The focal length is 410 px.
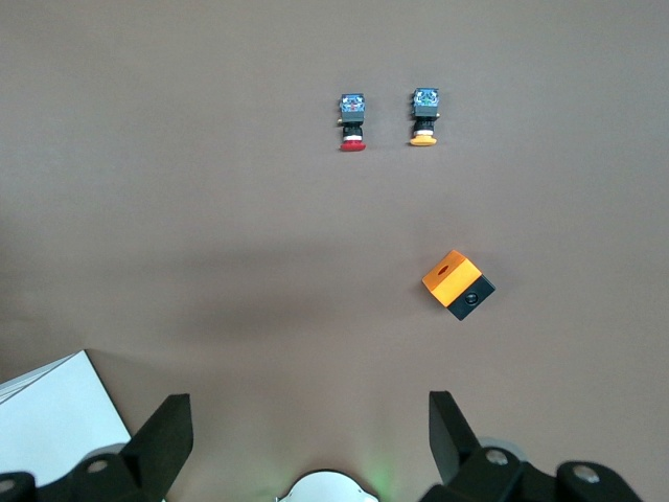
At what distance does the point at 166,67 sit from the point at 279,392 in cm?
55.4

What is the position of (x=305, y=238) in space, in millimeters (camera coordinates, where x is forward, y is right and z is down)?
(650, -50, -22)

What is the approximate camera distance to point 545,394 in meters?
0.693

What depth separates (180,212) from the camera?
645 millimetres

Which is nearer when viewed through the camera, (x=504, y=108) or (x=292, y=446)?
(x=504, y=108)

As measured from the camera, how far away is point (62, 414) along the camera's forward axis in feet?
1.954

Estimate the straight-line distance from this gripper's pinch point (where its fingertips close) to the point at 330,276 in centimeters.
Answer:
49.8

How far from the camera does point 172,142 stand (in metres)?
0.625

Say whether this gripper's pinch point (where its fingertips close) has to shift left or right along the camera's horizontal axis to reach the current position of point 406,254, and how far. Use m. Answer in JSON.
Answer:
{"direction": "right", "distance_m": 0.122}

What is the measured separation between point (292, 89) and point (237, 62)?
90 millimetres

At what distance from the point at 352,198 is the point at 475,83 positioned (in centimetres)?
24.9

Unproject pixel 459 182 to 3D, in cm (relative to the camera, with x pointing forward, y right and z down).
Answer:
(62.8, 19.0, -10.9)

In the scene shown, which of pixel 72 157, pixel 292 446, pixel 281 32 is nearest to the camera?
pixel 281 32

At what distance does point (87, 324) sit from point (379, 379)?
19.99 inches

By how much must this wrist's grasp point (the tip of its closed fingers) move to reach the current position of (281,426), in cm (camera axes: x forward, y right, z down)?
(55.2, -8.7, 24.8)

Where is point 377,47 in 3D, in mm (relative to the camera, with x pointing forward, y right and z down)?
(592, 60, -302)

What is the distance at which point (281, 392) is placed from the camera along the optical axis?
0.703m

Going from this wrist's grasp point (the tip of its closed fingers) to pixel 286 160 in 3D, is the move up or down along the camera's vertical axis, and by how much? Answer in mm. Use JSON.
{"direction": "up", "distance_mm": 202}

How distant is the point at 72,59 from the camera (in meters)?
0.603

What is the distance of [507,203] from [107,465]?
63.6 centimetres

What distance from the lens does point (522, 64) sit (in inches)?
23.33

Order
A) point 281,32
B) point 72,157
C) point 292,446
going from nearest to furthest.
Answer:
1. point 281,32
2. point 72,157
3. point 292,446

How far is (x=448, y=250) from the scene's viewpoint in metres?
0.649

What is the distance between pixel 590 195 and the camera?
0.627m

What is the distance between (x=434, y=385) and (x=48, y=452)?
1.920 feet

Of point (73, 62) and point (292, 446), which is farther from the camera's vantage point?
point (292, 446)
